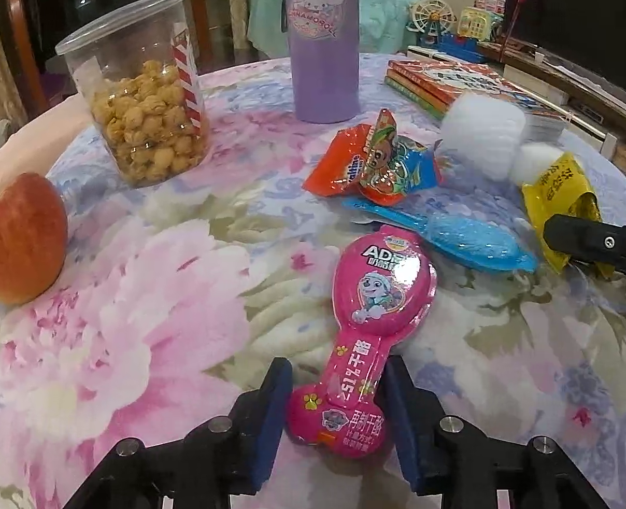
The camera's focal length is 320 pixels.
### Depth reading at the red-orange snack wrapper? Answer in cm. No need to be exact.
It's roughly 18 cm from the lens.

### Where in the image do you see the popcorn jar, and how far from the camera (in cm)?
[138, 95], 19 cm

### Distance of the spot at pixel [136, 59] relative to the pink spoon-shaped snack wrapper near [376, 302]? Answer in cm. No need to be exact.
The distance is about 22 cm.

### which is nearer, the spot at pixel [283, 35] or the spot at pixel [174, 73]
The spot at pixel [174, 73] is the nearer one.

